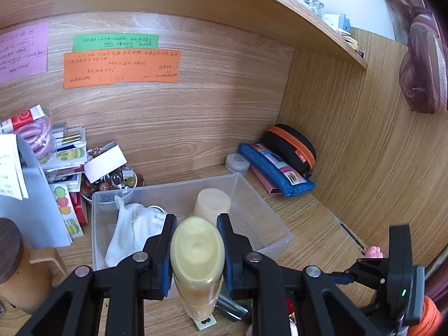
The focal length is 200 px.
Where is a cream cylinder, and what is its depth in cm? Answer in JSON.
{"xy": [213, 203], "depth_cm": 29.2}
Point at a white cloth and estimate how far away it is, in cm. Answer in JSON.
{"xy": [135, 229], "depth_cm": 25.0}
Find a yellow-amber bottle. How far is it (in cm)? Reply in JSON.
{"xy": [197, 251], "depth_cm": 8.3}
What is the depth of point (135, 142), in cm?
37.0
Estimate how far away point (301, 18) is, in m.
0.14
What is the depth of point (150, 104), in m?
0.34
